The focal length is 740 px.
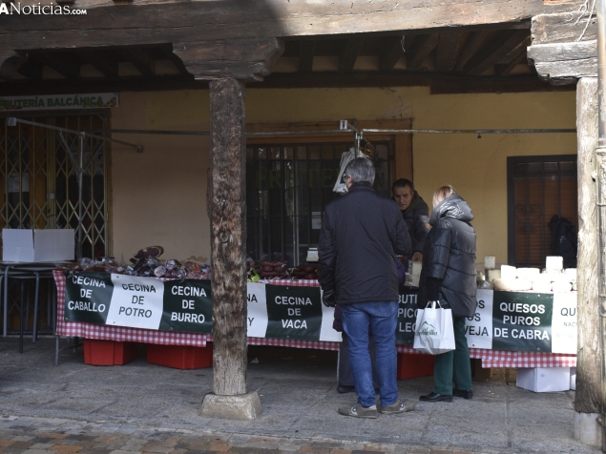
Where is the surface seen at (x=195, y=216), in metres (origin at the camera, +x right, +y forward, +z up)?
(-1.30, 8.96, 0.13)

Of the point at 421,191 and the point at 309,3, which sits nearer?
the point at 309,3

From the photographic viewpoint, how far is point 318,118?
8.67m

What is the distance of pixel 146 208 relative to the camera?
902cm

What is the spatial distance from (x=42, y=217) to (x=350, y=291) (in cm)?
518

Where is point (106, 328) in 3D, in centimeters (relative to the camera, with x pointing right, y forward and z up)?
(-195, 733, -101)

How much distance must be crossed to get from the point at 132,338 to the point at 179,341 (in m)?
0.50

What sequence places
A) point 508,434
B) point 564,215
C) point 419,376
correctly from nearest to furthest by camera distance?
1. point 508,434
2. point 419,376
3. point 564,215

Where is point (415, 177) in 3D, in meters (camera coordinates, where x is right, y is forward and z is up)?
(1.29, 8.53, 0.57)

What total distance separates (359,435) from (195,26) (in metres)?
3.32

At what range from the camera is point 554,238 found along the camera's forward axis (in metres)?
8.25

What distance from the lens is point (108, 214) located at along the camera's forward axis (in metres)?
9.04

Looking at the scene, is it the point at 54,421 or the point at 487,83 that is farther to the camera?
the point at 487,83

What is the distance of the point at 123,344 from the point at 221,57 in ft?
10.9

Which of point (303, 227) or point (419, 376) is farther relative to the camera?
point (303, 227)

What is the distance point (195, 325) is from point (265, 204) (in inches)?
90.4

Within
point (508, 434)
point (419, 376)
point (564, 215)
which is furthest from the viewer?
point (564, 215)

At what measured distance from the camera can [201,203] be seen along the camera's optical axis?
29.3 feet

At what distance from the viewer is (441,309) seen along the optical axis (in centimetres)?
584

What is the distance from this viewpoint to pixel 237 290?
18.7 feet

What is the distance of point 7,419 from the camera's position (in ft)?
18.6

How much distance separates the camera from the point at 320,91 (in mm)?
8674

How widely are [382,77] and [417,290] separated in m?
3.02
